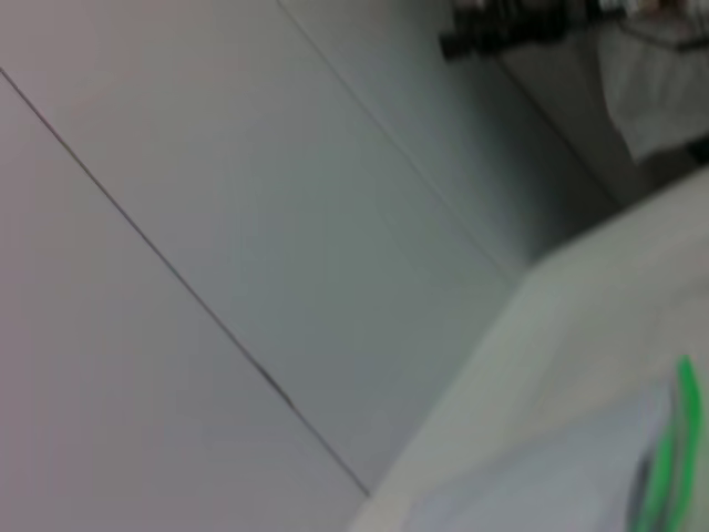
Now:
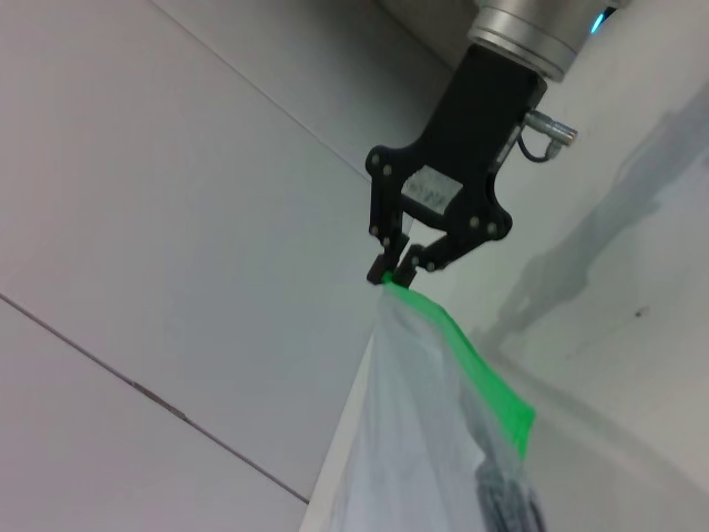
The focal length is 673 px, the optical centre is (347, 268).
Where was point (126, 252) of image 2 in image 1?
[273, 262]
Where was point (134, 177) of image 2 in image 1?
[291, 205]
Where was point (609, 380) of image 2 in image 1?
[633, 442]
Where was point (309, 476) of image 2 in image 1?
[376, 480]
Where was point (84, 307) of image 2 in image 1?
[234, 298]
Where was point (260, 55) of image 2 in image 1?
[412, 123]
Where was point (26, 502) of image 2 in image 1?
[164, 432]
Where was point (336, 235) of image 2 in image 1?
[442, 287]
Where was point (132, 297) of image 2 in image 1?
[269, 299]
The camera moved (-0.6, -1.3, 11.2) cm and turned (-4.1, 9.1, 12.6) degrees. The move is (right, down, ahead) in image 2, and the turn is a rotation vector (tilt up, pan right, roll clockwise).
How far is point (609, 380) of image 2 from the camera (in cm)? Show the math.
In image 1: (633, 442)
Lens distortion: small
With the camera's turn undone = (633, 442) rotated by (4.1, -9.1, -12.6) degrees = (535, 333)
Parallax in x = 535 − 609 = -74 px
Pixels from centre = 535 − 347 = 188 px
Depth = (focal length × move right − pixels from centre × move ahead) ÷ parallax = (673 × (-0.6) − 188 × 11.2) ÷ (-74) = (-403.8 − 2105.6) ÷ (-74) = -2509.4 ÷ (-74) = 33.9 cm
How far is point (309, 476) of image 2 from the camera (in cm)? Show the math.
In image 1: (376, 480)
Lens distortion: small
With the camera's turn undone = (376, 480) rotated by (4.1, -9.1, -12.6) degrees = (310, 429)
Parallax in y = 429 − 476 = -47 px
Pixels from centre = 429 − 268 = 161 px
Depth = (focal length × move down − pixels from centre × move ahead) ÷ parallax = (673 × (-1.3) − 161 × 11.2) ÷ (-47) = (-874.9 − 1803.2) ÷ (-47) = -2678.1 ÷ (-47) = 57.0 cm
